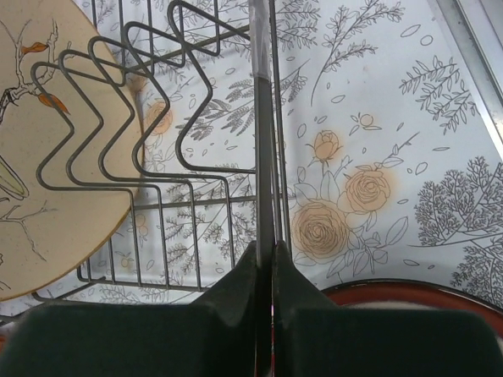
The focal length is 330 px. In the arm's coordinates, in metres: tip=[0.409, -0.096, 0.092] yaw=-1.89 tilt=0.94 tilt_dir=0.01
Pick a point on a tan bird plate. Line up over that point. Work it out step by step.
Tan bird plate: pixel (49, 230)
Spot straight below the gripper: (316, 232)
Gap right in the image: about -0.179 m
Gap up in the image: about 0.001 m
Image right, in the arm's axes = (cos(yaw), sin(yaw)) = (cos(-1.89), sin(-1.89)) = (-0.314, -0.949)
Image up, in the arm's axes = (-sin(yaw), cos(yaw)) = (0.949, -0.314)
Move = gap right * image right + gap up * image up = -0.179 * (-0.314, -0.949) + 0.001 * (0.949, -0.314) = (0.057, 0.170) m
New position = tip + move = (0.409, -0.096) + (0.057, 0.170) = (0.466, 0.074) m
Distance to move = sqrt(0.057^2 + 0.170^2) = 0.179 m
Lined up before the move (within 0.02 m)? 0.179 >= 0.02, so no
